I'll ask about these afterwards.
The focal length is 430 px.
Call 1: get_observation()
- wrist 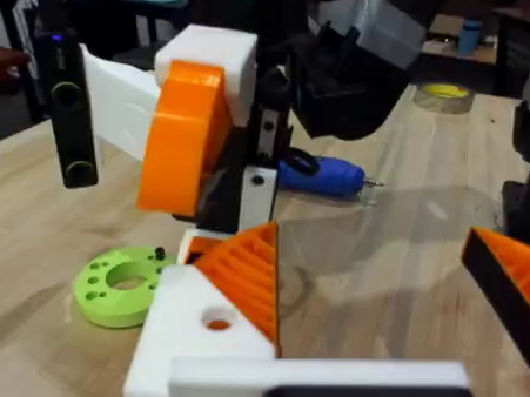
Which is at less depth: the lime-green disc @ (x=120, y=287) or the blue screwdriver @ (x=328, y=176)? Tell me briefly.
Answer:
The lime-green disc.
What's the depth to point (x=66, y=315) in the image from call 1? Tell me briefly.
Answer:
365 millimeters or so.
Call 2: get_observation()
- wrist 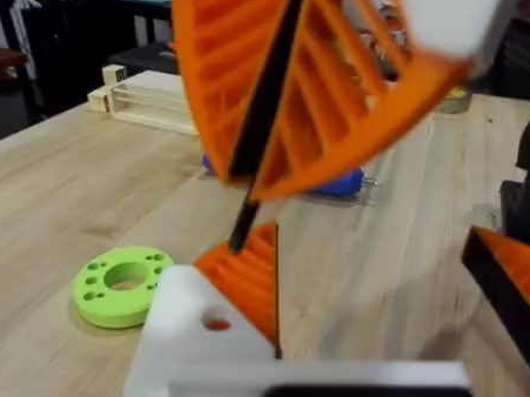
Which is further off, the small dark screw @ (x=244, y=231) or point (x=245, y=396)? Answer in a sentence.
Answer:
The small dark screw @ (x=244, y=231) is farther.
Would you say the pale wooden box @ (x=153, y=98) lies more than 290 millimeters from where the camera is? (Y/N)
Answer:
Y.
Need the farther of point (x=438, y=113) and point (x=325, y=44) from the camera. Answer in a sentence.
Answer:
Point (x=438, y=113) is the farther one.
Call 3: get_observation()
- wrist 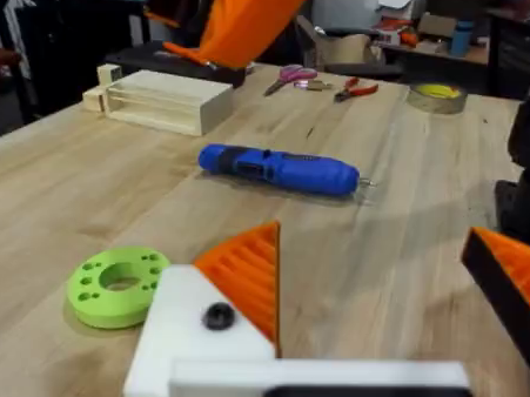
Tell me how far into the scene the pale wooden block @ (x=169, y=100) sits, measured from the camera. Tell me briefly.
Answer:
Roughly 683 millimeters from the viewpoint.
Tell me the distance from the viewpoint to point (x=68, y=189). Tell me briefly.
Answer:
533 millimeters.
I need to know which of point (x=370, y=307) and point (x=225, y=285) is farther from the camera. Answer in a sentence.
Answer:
Point (x=370, y=307) is further away.
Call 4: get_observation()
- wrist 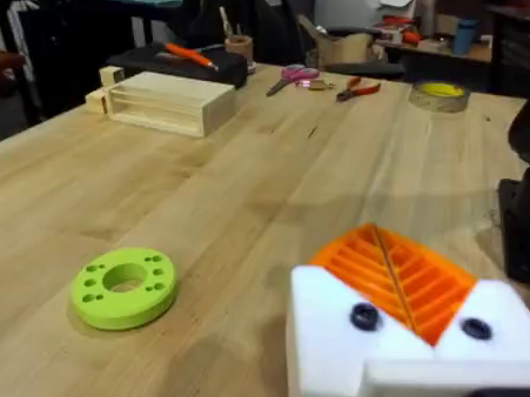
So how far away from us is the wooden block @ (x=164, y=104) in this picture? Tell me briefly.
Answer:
Approximately 696 millimeters.
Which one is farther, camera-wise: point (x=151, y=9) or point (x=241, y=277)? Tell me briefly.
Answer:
Point (x=151, y=9), by depth.
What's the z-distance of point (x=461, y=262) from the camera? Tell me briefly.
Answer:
Roughly 430 millimeters.
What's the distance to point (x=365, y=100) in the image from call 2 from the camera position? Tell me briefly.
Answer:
120 millimeters, roughly.
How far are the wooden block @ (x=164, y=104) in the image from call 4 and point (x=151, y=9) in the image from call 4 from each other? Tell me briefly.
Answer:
About 977 millimeters.
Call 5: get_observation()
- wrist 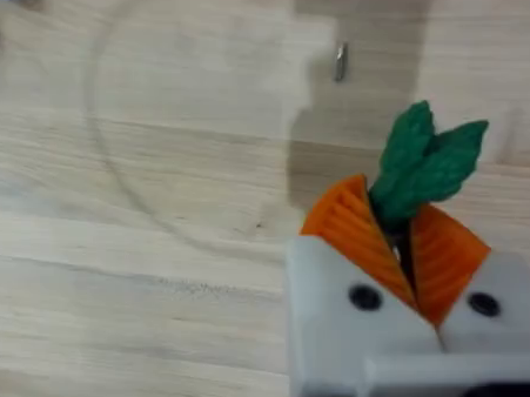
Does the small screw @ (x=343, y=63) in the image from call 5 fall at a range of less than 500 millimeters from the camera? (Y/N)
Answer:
Y.
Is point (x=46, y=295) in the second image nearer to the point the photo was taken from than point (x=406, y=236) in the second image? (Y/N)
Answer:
Y.
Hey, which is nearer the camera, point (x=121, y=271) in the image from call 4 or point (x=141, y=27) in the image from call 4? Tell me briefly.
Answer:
Point (x=121, y=271) in the image from call 4, I think.
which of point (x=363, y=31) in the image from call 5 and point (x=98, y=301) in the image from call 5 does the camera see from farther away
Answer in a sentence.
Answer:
My answer is point (x=98, y=301) in the image from call 5.
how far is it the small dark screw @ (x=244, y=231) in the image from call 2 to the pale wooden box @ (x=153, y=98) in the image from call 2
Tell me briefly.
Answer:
Roughly 628 millimeters.
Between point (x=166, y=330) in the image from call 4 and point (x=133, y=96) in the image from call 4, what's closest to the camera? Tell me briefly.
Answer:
Point (x=166, y=330) in the image from call 4, I think.
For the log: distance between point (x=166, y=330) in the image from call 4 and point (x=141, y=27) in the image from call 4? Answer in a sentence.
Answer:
They're about 2317 millimeters apart.
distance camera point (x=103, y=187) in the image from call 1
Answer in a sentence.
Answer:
The camera is 544 millimeters from point (x=103, y=187) in the image from call 1.
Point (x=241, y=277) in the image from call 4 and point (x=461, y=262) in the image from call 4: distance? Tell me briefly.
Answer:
224 millimeters
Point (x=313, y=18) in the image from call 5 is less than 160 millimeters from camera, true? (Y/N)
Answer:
N.
